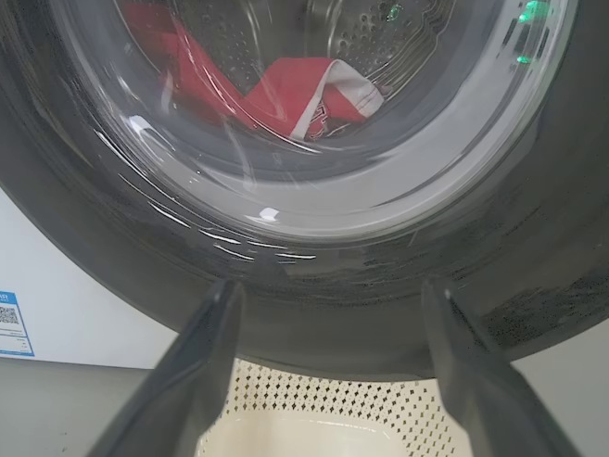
How much more distant from the viewpoint is the point at [253, 396] than the point at [222, 89]?
1) 11.3 cm
2) 6.7 cm

1

Find the real distance, not the image one, between the point at [69, 285] and the point at [222, 89].
1) 14.4 cm
2) 8.1 cm
3) 4.5 cm
4) 25.9 cm

4

Is the point at [69, 285] less than 30 cm out from the lens?
1) Yes
2) No

2

